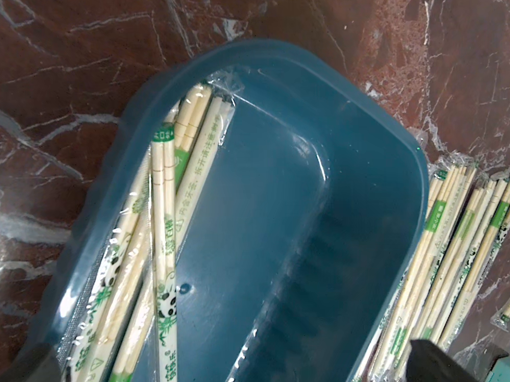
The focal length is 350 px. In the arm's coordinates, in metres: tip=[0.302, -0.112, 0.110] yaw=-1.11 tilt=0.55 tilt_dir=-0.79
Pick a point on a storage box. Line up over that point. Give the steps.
Storage box: at (275, 229)
Going straight down, the gripper lands at: (139, 222)
Offset right in the image ≈ 0.084 m
Offset up in the image ≈ -0.027 m
Image right, in the arm's axes = (cos(yaw), sin(yaw)) = (cos(-1.11), sin(-1.11)) = (0.445, -0.896)
Image up, in the arm's axes = (-sin(yaw), cos(yaw)) = (0.896, 0.445)
Move = offset right × image right + offset up × image up = 0.084 × (0.445, -0.896) + (-0.027) × (0.896, 0.445) = (0.013, -0.087) m
New position = tip + move = (0.302, -0.112) + (0.013, -0.087) = (0.315, -0.199) m
Length of the move = √(0.013² + (-0.087)²) = 0.088 m
Already lined up (within 0.02 m)? 0.088 ≥ 0.02, so no
